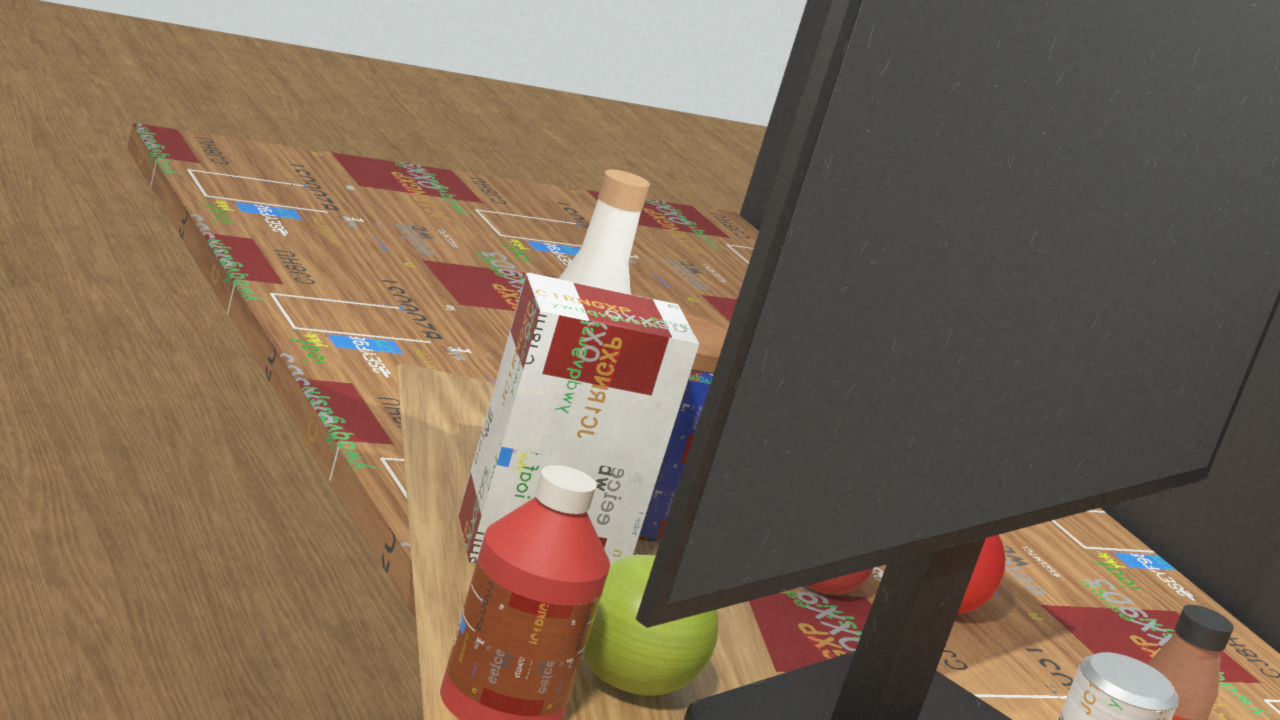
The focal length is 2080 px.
For this image, determine the depth of the box seen at x=581, y=405. In inches, please. No need to be exact. Tell me briefly. Depth: 50 inches.
I'd like the distance from the camera to the point at x=104, y=715. In inches, please. No need to be exact. Tell me briefly. About 97 inches.
Find the distance between the bottle seen at x=1194, y=660 and the camera. In inches, please. No need to be exact. Tell me briefly. 46 inches or so.
If you measured from the camera, how much farther would the point at x=547, y=380 be than the point at x=827, y=477? In inches, please. No need to be exact. Tell me briefly. Looks like 10 inches.
I need to know: is the point at x=747, y=711 over 100 inches from the camera? Return a boolean. false
